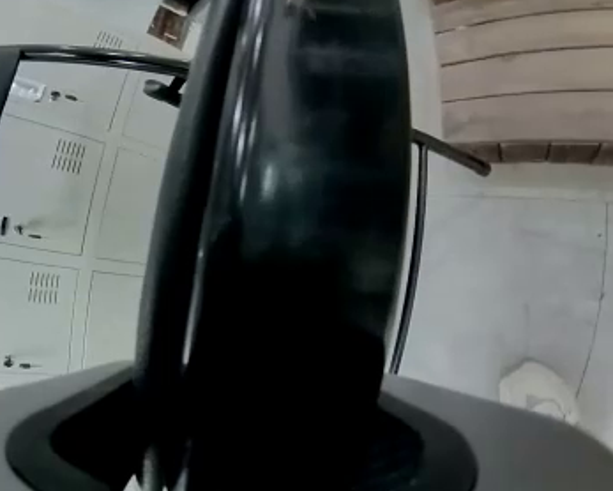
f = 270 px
1. How far back from the lens is the point at (x=57, y=334)? Measure in cm. A rough figure will do. Say it as you would aloud.
Forty centimetres
2. How far back from the lens is the point at (x=37, y=281)? Measure in cm. A rough figure will do. Say it as you would aloud.
Thirty-seven centimetres
3. How far back from the lens is the point at (x=46, y=283)? Measure in cm. A rough figure will do. Say it as you would aloud.
Thirty-eight centimetres
4. How far back from the lens is the point at (x=82, y=301)? Measure in cm. A rough figure will do. Say it as you would aloud.
Forty-five centimetres
5. How far back from the lens is the point at (x=453, y=129)? Measure in cm. A rough figure will do. Say it as you would aloud.
Forty-three centimetres
6. How far back from the lens is the point at (x=138, y=211)? Measure in cm. A rough figure will do. Say it as you would aloud.
Fifty-four centimetres
7. From this vantage point, how far off is the point at (x=115, y=218)? Measure in cm. A rough figure will do. Say it as you would aloud.
Forty-nine centimetres
8. The point at (x=82, y=301) to the point at (x=138, y=211), how far? Measure in cm. A rough figure will do. Say it as you would aloud.
Twenty-five centimetres
